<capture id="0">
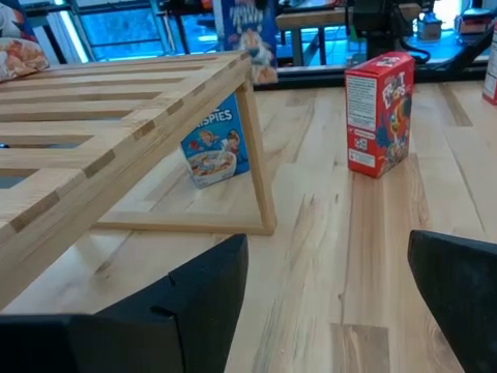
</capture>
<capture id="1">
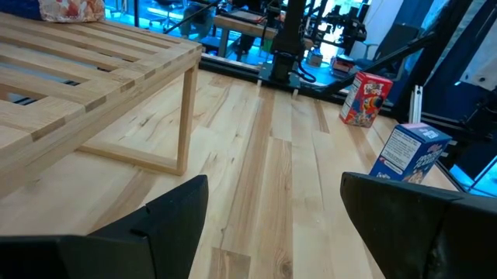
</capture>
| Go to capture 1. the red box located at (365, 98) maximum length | 5.2 inches |
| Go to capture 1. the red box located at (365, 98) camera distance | 24.0 inches |
